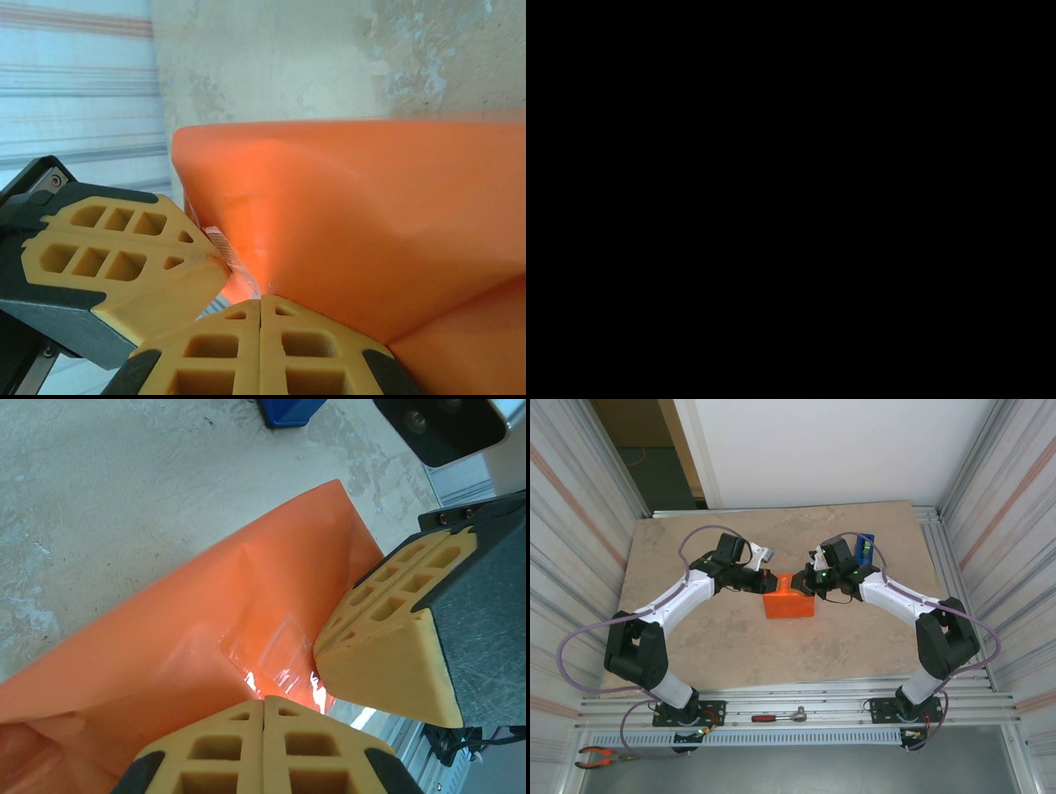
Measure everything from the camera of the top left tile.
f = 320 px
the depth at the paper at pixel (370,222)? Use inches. 2.4 inches
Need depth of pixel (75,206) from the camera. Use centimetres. 12.0 centimetres
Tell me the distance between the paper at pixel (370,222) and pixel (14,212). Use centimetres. 12.5 centimetres
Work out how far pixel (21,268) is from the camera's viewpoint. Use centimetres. 10.1 centimetres
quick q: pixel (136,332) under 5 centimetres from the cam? no
